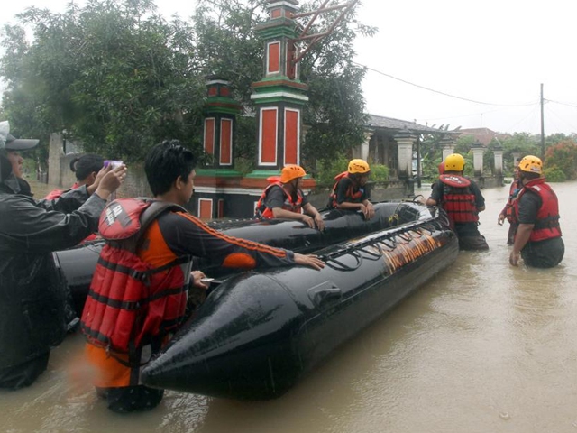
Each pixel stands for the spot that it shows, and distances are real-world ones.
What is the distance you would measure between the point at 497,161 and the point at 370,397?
2636cm

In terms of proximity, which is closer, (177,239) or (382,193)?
(177,239)

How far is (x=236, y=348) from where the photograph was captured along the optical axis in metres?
2.36

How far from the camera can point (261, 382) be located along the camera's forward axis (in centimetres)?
244

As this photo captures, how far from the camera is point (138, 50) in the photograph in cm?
970

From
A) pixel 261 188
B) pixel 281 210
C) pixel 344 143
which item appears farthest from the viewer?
pixel 344 143

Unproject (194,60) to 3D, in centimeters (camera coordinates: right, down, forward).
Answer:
(-205, -337, 1083)

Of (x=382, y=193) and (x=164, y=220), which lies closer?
(x=164, y=220)

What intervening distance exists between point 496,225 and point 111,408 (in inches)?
370

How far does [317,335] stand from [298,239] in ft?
7.55

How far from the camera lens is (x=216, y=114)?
10400 mm

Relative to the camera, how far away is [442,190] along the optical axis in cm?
711

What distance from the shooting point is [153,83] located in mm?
9788

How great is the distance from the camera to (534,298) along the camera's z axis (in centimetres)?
490

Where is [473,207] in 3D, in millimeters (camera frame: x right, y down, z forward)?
(2608, -133, 7121)

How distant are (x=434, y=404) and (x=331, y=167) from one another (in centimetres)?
1101

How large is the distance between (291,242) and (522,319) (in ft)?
7.01

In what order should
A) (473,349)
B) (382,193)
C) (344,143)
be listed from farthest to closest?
(382,193) → (344,143) → (473,349)

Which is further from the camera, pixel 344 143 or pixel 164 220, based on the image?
pixel 344 143

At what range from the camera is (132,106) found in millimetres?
9453

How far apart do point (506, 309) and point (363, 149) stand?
14659 mm

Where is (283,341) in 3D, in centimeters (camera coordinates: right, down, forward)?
(-3, 62, 250)

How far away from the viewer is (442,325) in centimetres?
409
